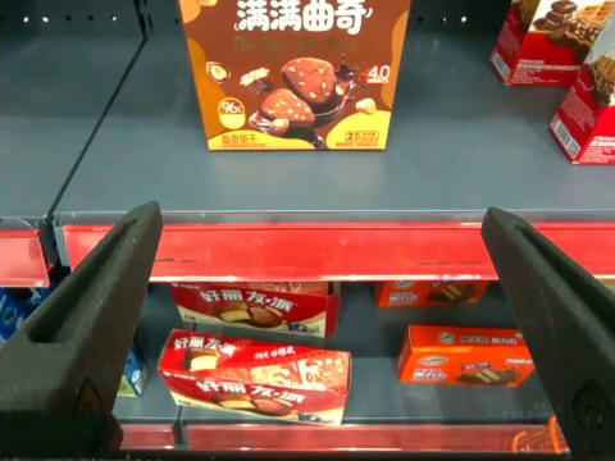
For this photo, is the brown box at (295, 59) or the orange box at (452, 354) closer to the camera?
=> the brown box
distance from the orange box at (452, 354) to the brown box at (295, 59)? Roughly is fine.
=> 46 cm
